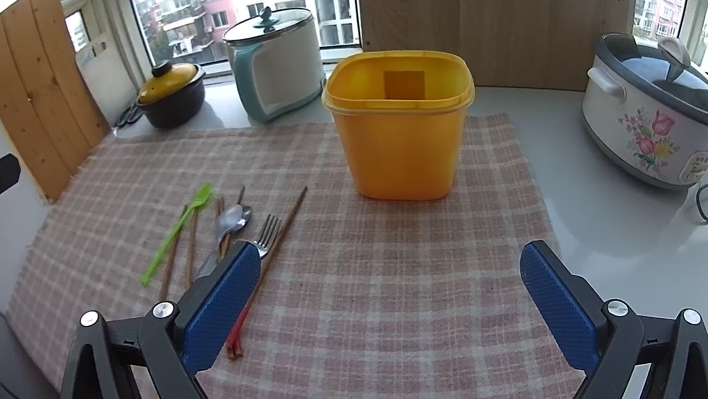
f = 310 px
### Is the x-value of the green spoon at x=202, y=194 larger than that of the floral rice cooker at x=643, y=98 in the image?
No.

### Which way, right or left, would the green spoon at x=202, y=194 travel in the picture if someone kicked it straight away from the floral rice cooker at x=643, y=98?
Left.

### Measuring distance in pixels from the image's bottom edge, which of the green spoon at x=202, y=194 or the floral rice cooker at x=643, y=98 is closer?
The green spoon.

